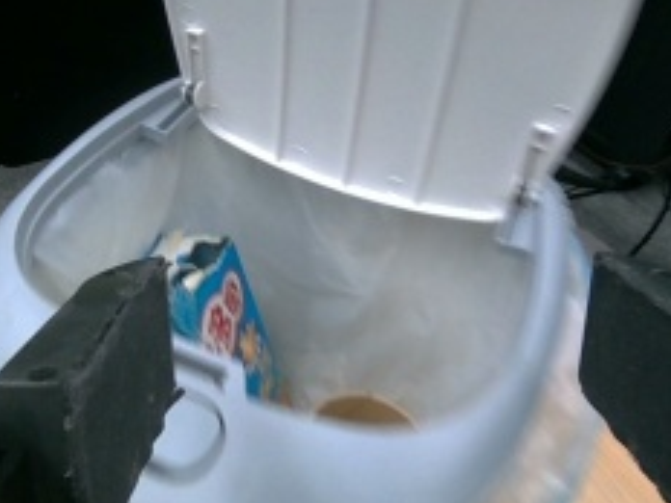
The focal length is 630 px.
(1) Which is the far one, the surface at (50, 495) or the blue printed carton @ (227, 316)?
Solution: The blue printed carton @ (227, 316).
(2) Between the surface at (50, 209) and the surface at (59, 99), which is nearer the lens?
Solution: The surface at (50, 209).
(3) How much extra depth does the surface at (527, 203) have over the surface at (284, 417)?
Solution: About 7.8 cm.
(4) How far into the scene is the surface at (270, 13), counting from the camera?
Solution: About 24.0 cm.
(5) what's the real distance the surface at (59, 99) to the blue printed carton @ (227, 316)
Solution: About 136.2 cm.
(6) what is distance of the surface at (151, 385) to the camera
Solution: About 8.7 cm.
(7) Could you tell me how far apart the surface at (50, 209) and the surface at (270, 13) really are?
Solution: About 11.0 cm.
